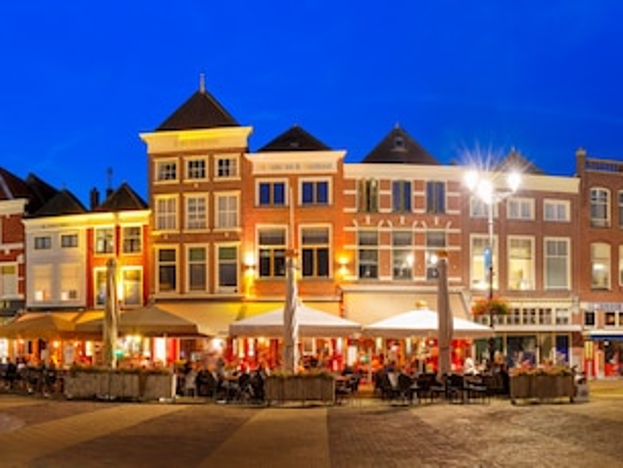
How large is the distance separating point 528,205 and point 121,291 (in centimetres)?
1772

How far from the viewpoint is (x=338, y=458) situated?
1633 cm

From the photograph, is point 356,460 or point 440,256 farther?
point 440,256

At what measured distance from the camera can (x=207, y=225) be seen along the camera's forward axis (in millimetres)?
44345

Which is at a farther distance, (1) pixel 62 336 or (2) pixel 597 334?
(2) pixel 597 334

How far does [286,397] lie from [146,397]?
3886mm

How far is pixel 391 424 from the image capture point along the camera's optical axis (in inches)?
856

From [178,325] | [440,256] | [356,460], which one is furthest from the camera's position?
[178,325]

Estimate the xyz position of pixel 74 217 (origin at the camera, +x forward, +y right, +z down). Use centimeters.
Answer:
(4773, -1032, -71)

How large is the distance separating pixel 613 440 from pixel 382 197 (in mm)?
26092

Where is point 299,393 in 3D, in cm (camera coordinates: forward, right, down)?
(2715, -30, 399)

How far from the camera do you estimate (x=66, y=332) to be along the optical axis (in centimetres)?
3704

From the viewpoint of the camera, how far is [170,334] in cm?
3818

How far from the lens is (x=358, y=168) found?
43740 millimetres

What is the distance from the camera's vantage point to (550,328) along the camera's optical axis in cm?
4580

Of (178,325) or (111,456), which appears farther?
(178,325)

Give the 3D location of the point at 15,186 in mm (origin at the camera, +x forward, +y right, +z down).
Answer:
(52114, -14051, -2232)

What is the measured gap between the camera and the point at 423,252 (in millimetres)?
44126

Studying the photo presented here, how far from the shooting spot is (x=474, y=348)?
4571 cm

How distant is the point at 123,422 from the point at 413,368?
44.2 ft

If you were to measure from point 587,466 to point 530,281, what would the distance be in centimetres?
3121

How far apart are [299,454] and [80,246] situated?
3255 centimetres

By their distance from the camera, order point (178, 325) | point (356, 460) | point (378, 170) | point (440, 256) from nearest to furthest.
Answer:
point (356, 460)
point (440, 256)
point (178, 325)
point (378, 170)
